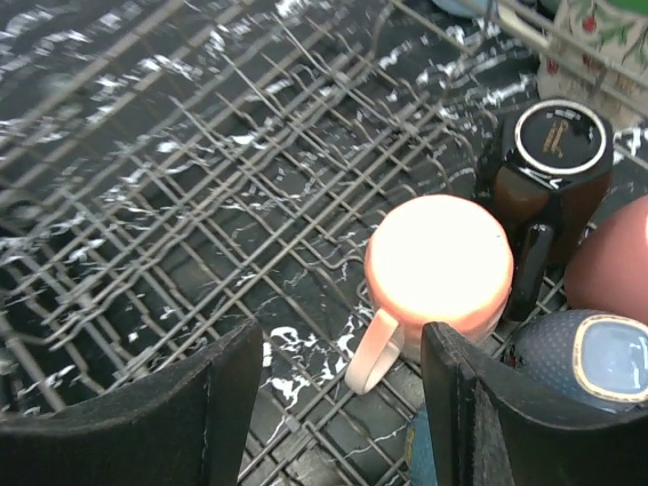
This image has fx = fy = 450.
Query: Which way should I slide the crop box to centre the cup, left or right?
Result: right
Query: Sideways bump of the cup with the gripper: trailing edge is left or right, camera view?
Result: left
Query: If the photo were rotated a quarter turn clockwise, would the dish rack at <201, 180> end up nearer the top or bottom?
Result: top
